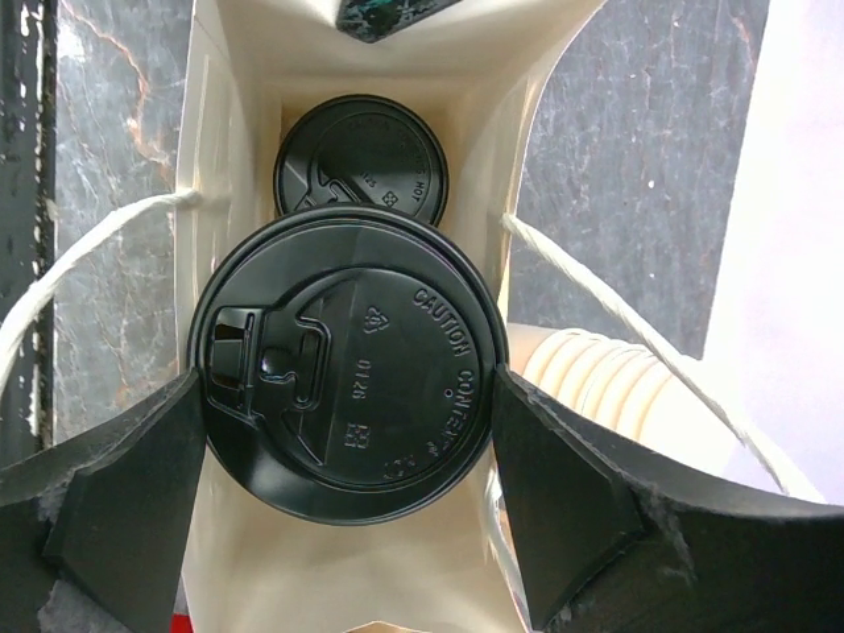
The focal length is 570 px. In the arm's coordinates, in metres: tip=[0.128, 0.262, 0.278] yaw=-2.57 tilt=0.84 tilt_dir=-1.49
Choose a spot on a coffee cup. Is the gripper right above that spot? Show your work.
Coffee cup: at (347, 356)
Spot straight below the gripper: (349, 382)
Gap right in the picture ≈ -0.002 m
Gap up in the picture ≈ 0.007 m
Picture right, in the arm's axes = (cos(yaw), sin(yaw)) = (cos(-2.57), sin(-2.57)) = (-0.841, -0.541)
Picture up, in the arm's axes = (-sin(yaw), cos(yaw)) = (0.541, -0.841)
Move = gap right × picture right + gap up × picture up = -0.002 × (-0.841, -0.541) + 0.007 × (0.541, -0.841) = (0.005, -0.005) m
New position = tip + move = (0.128, 0.262) + (0.005, -0.005) = (0.133, 0.257) m
Length of the move = √(0.005² + (-0.005)²) = 0.007 m
Lined up (within 0.02 m)? 0.007 < 0.02, so yes
